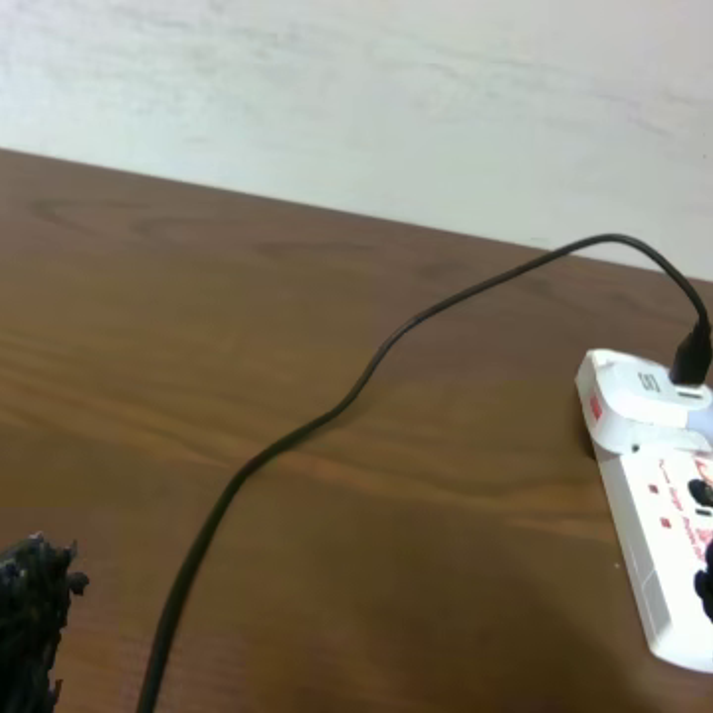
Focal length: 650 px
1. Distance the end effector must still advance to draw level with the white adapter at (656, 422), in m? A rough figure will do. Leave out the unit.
0.21
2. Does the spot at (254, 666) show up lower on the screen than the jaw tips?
yes
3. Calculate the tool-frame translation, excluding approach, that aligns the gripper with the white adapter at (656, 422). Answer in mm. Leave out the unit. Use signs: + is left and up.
-147, -97
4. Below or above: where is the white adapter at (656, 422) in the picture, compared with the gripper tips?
above
